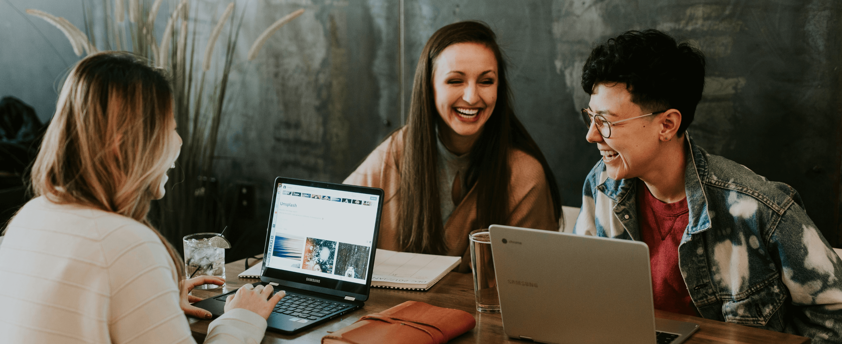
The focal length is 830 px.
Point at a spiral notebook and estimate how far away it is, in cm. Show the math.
Location: (397, 270)
Edges: (237, 275), (461, 260)
Apparent size = √((461 − 237)² + (275 − 260)²) = 225 px
True size ≈ 39.9 cm
Distance from the camera = focal length × true size ÷ apparent size = 830 × 39.9 ÷ 225 = 147.2 cm
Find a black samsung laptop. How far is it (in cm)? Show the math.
Location: (316, 250)
Edges: (274, 330), (352, 185)
Apparent size = √((352 − 274)² + (330 − 185)²) = 165 px
True size ≈ 27.2 cm
Distance from the camera = focal length × true size ÷ apparent size = 830 × 27.2 ÷ 165 = 136.8 cm
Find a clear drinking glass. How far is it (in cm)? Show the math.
Location: (483, 272)
Edges: (477, 229), (489, 312)
Apparent size = √((489 − 477)² + (312 − 229)²) = 84 px
True size ≈ 13.0 cm
Distance from the camera = focal length × true size ÷ apparent size = 830 × 13.0 ÷ 84 = 128.5 cm
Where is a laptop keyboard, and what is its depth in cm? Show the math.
Location: (306, 305)
Edges: (219, 299), (347, 309)
Apparent size = √((347 − 219)² + (309 − 299)²) = 128 px
True size ≈ 20.3 cm
Distance from the camera = focal length × true size ÷ apparent size = 830 × 20.3 ÷ 128 = 131.6 cm
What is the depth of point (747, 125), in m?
1.882
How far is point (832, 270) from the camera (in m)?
1.280
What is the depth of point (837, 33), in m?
1.748
